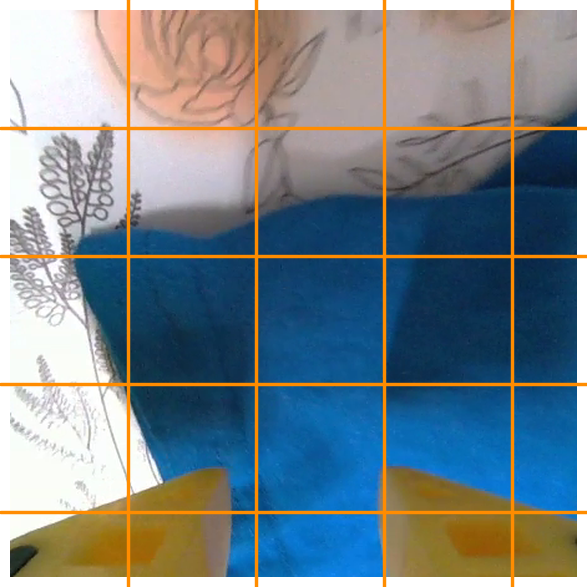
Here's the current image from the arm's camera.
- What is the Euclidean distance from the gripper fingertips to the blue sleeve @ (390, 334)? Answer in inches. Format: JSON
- {"estimate_in": 1.3}
